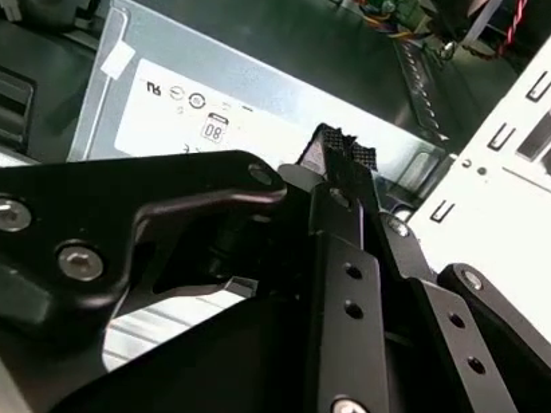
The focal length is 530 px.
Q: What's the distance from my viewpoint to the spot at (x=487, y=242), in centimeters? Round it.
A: Roughly 43 centimeters.
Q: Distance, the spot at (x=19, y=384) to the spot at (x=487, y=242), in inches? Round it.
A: It's about 16 inches.
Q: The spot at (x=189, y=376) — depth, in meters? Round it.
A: Somewhere near 0.07 meters.
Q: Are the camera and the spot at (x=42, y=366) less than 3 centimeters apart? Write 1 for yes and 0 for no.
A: 0
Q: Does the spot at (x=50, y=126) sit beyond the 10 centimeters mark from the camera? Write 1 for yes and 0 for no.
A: 1
